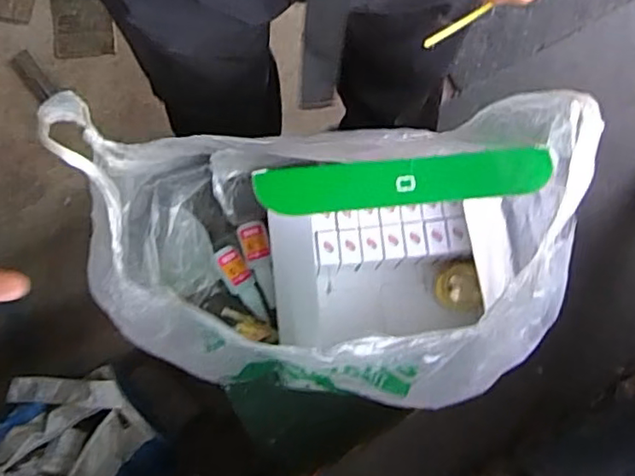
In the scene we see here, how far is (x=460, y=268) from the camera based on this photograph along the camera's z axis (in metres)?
0.66

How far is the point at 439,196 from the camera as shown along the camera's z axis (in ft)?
1.50

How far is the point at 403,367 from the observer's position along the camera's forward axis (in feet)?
1.57

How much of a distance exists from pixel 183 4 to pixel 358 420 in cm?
46.7

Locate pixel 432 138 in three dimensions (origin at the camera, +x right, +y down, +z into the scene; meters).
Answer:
(0.094, -0.082, 0.500)

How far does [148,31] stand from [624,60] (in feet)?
2.89

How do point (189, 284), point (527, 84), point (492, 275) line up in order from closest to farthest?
point (492, 275) → point (189, 284) → point (527, 84)

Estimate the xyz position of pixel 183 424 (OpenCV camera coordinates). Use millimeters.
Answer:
(-205, 286, 935)

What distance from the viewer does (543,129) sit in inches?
18.28

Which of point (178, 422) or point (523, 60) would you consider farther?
point (523, 60)

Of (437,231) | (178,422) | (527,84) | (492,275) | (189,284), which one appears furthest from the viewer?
(527,84)

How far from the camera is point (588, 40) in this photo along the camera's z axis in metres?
1.10

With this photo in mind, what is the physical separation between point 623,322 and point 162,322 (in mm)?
864

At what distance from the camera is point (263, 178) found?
1.518 feet

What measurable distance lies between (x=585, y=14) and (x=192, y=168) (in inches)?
32.32

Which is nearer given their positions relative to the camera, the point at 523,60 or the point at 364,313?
the point at 364,313

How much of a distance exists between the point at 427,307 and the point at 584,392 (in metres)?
0.47

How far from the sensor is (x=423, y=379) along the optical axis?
1.593 ft

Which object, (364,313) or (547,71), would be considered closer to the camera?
(364,313)

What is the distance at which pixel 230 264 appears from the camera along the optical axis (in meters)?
0.70

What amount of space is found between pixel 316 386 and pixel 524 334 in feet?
0.64

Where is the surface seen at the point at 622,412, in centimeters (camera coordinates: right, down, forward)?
(47.7, 27.3, 95.1)

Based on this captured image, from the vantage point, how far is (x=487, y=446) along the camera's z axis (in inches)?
38.23
